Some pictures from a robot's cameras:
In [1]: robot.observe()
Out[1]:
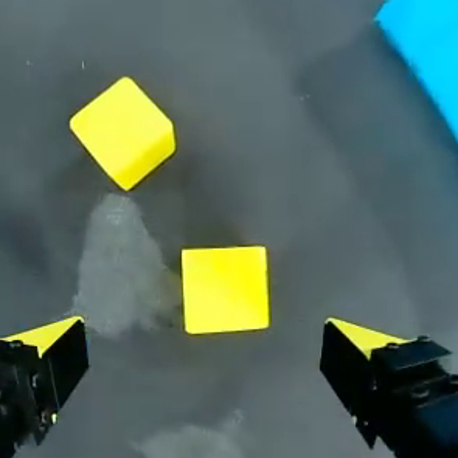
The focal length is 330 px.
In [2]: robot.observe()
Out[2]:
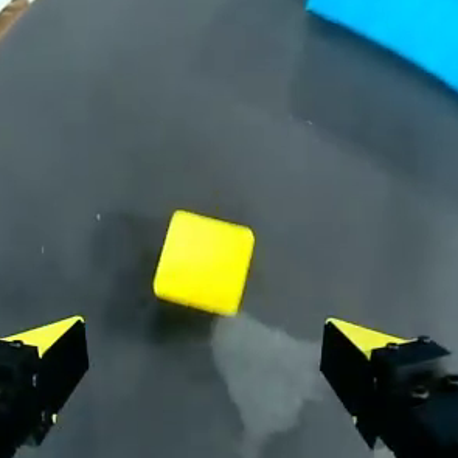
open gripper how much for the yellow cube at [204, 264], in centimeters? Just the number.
3.1
